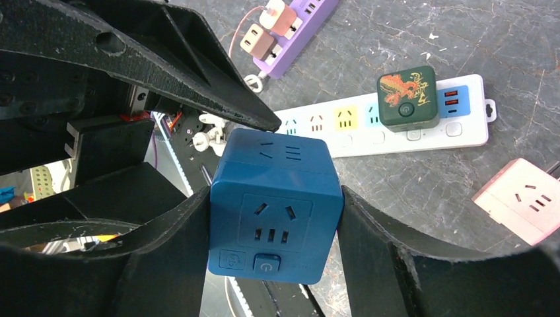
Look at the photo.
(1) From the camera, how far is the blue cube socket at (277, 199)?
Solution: Around 4.8 in
